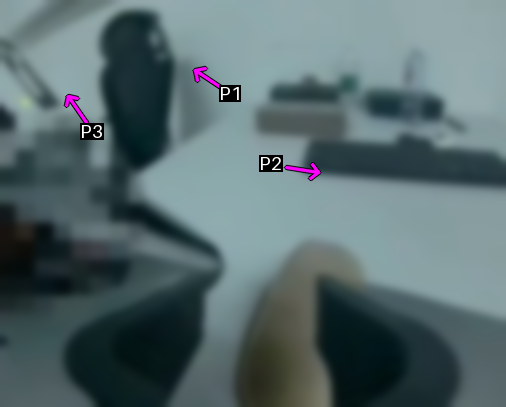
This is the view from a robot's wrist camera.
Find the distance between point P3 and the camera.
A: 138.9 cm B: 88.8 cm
A
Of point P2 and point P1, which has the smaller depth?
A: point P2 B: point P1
A
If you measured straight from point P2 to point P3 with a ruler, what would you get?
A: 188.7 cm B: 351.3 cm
A
